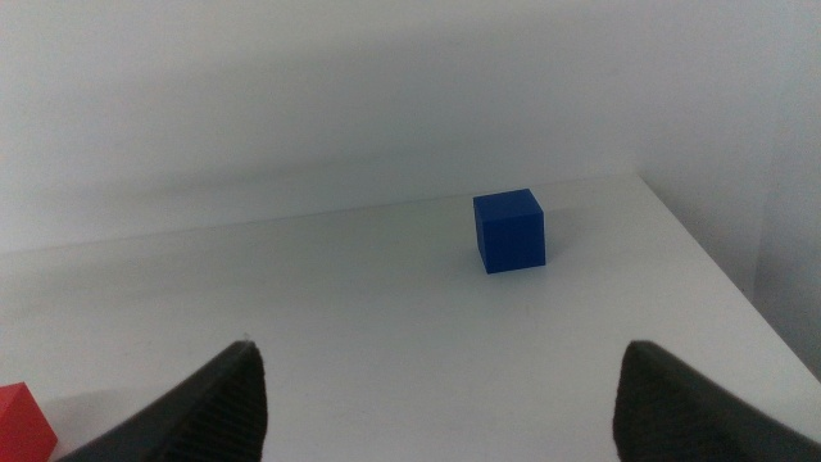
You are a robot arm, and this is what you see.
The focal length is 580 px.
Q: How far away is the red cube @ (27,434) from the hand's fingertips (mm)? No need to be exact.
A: 336 millimetres
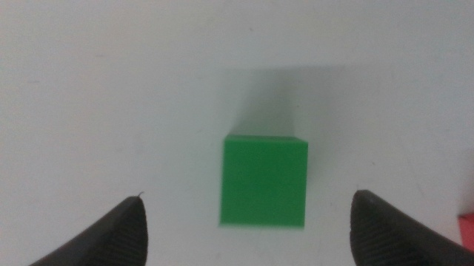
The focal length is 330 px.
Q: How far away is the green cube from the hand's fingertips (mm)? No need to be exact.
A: 78 millimetres
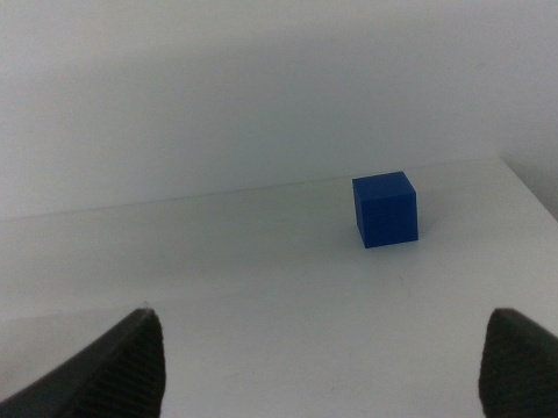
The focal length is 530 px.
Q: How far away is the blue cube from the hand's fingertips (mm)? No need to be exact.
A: 363 millimetres
